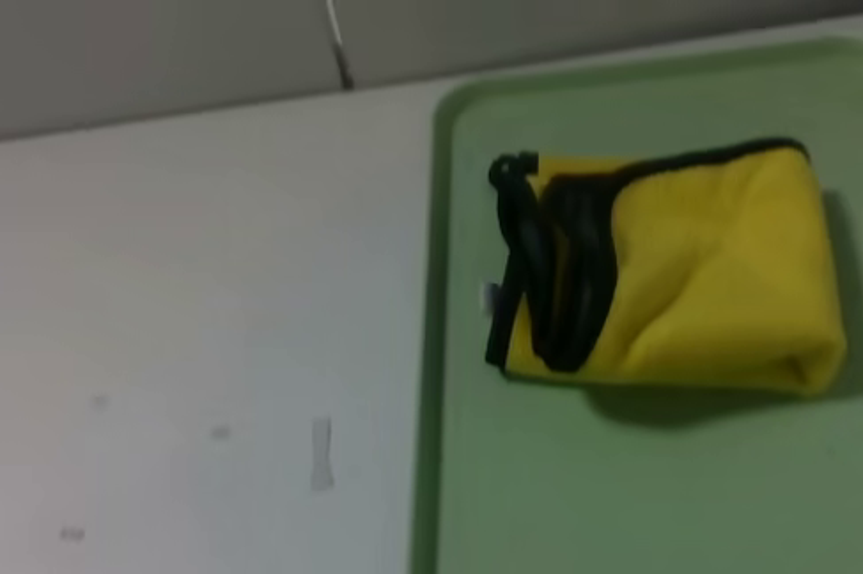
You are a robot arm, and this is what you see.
<question>Give me the width of the yellow towel, please.
1: 0.07 m
2: 0.15 m</question>
<answer>2: 0.15 m</answer>
